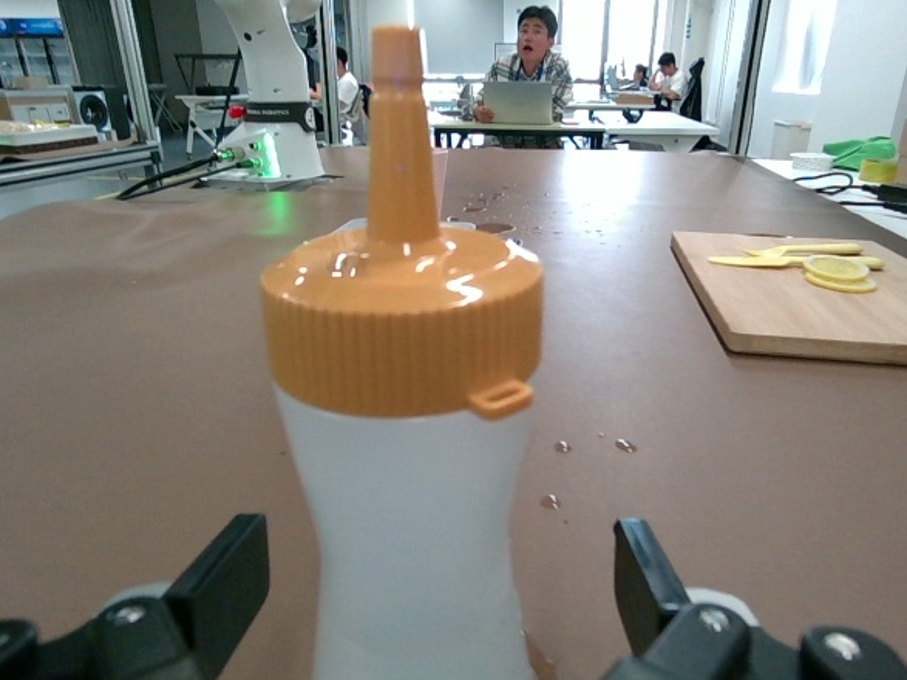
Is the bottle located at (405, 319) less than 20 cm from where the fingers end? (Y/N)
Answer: Y
